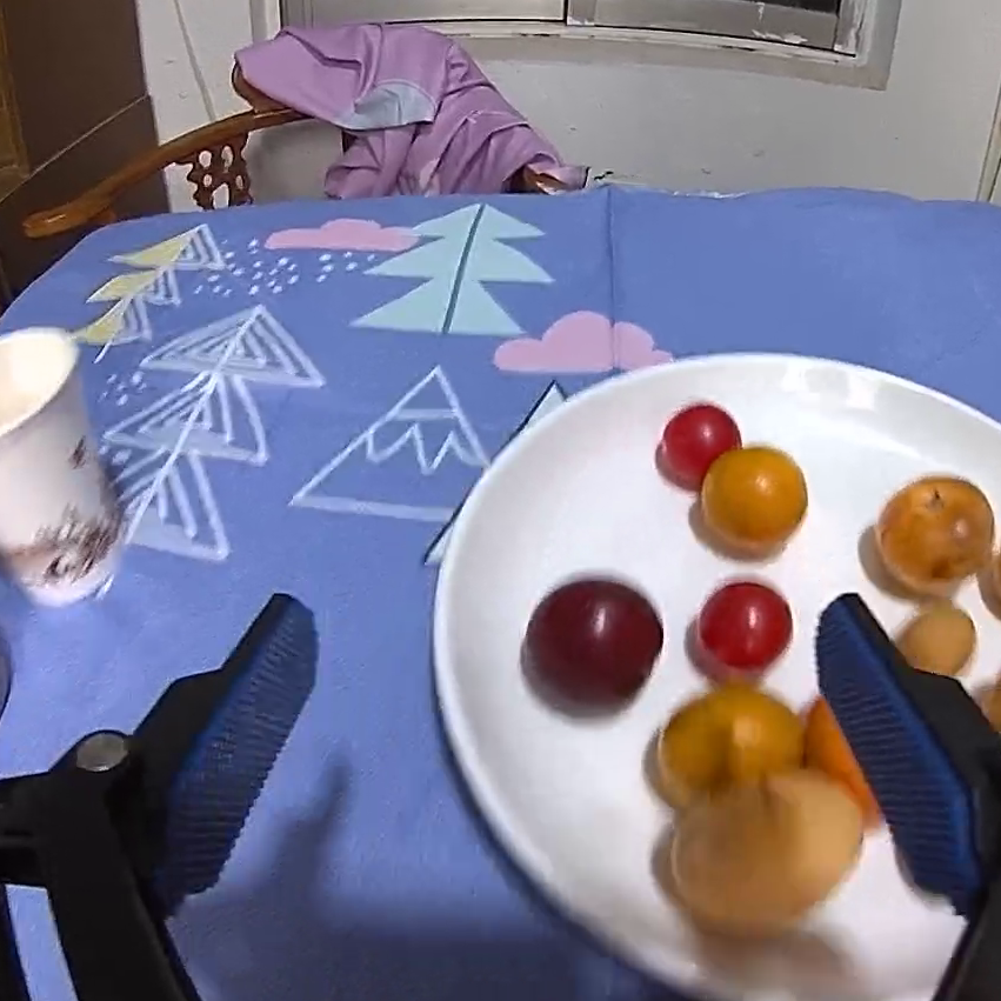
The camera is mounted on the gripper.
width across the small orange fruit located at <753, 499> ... 37 mm.
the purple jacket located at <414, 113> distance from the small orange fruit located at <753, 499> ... 825 mm.
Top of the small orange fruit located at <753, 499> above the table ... 41 mm.
